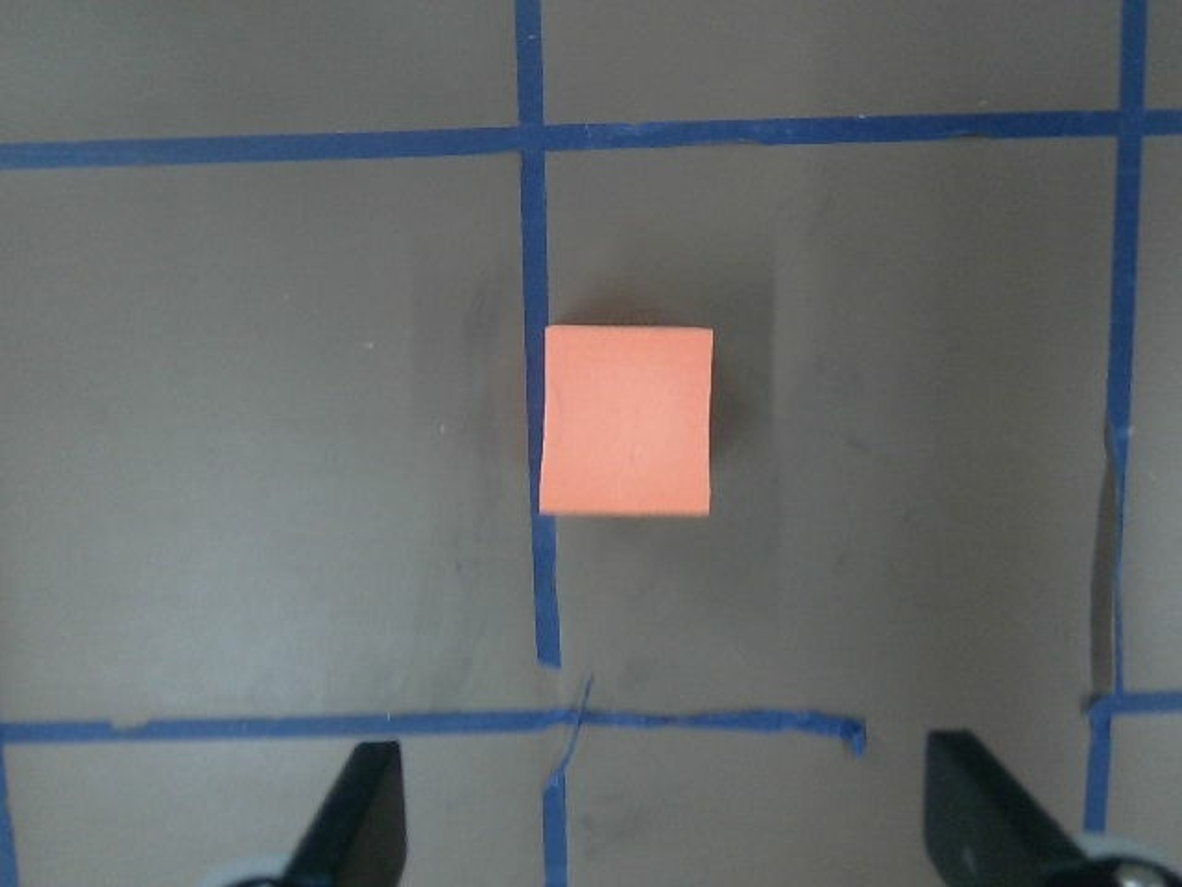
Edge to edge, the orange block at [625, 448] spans 2.2 inches.
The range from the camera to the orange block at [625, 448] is 11.5 inches.
